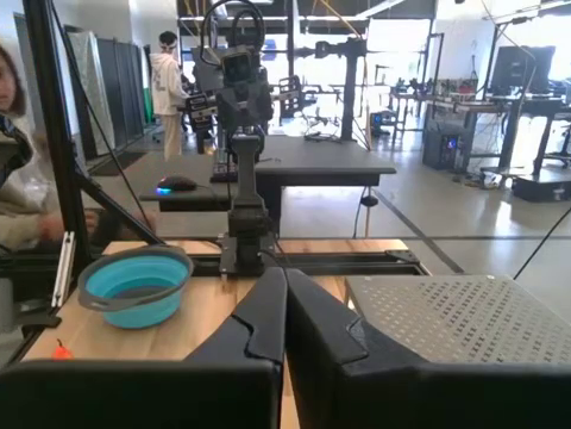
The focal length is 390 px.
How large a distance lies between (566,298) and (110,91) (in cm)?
538.4

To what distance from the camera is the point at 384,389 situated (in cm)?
4.6

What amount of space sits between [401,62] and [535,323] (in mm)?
5063

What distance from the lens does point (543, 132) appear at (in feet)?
14.09

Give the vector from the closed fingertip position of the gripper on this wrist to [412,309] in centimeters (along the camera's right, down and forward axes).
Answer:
(14.8, 9.3, 36.3)

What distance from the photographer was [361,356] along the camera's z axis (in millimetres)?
61

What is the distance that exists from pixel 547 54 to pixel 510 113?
60.4 centimetres

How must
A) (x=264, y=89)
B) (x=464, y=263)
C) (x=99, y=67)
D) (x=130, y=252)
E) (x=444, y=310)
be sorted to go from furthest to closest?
(x=99, y=67) → (x=464, y=263) → (x=130, y=252) → (x=264, y=89) → (x=444, y=310)

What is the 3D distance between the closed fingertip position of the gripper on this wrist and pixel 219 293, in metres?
0.68

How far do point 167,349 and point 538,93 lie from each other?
4.74 meters

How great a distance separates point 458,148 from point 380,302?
465.2 cm

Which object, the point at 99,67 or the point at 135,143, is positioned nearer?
the point at 99,67

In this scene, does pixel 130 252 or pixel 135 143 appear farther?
pixel 135 143

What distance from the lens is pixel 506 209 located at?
3.78 metres

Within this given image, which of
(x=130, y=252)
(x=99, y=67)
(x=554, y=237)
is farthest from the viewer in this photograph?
(x=99, y=67)

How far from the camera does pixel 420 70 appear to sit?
194.90 inches

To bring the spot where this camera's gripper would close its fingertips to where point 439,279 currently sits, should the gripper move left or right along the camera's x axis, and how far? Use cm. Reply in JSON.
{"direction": "right", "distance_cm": 20.6}

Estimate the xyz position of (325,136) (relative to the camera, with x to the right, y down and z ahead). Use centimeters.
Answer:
(16.2, -32.7, 165.1)

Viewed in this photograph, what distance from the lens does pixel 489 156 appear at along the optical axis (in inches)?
179.53

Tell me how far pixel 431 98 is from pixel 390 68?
62.5 centimetres

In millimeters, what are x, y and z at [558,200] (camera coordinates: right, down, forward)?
(2653, -132, 4000)

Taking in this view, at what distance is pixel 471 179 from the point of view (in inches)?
180.07

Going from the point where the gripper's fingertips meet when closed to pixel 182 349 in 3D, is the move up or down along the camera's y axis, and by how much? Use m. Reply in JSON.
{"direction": "down", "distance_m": 0.197}

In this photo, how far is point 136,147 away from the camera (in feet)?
17.76

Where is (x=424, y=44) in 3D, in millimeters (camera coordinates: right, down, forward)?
(1671, -2064, 4867)

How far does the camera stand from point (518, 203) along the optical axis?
12.891ft

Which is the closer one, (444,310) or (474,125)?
(444,310)
